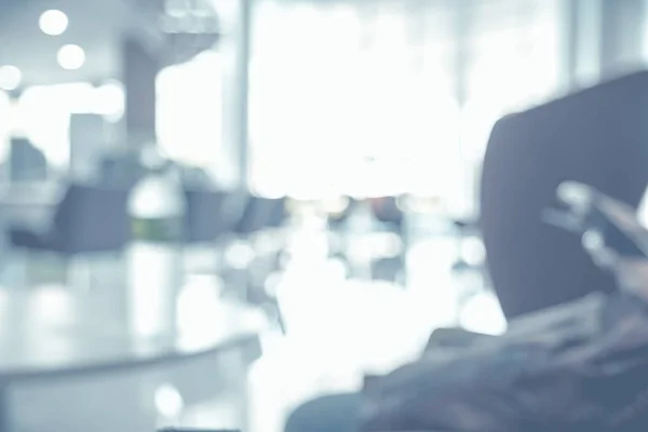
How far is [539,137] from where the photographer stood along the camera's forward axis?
1.40 meters

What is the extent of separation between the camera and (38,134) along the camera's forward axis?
9.88 metres

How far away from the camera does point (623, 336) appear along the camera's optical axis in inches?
27.4

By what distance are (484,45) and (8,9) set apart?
5254mm

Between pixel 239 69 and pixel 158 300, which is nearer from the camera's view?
pixel 158 300

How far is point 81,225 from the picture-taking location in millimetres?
4863

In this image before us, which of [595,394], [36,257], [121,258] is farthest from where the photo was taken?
[36,257]

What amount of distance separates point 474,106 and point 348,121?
1481 millimetres

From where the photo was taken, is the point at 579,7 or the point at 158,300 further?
the point at 579,7

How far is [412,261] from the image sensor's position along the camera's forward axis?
9422 millimetres

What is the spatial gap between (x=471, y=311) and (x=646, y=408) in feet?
17.4

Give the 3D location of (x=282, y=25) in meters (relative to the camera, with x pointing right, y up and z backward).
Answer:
(-0.50, 2.28, -9.73)

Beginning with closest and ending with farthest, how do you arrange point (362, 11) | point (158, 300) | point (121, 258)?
point (158, 300)
point (121, 258)
point (362, 11)

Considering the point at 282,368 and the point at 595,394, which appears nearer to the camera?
the point at 595,394

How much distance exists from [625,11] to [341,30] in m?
3.40

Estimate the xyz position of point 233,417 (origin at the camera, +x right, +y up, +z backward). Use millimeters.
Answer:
(-325, -726, -2934)

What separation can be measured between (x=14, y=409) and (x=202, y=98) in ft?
22.3

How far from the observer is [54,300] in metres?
2.30

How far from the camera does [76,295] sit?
8.00 feet

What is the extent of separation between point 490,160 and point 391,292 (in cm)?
580

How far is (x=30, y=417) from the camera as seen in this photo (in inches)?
112

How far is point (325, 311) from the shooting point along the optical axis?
5.82 meters

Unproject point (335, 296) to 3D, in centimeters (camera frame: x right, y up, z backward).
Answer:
(10, -68, -684)
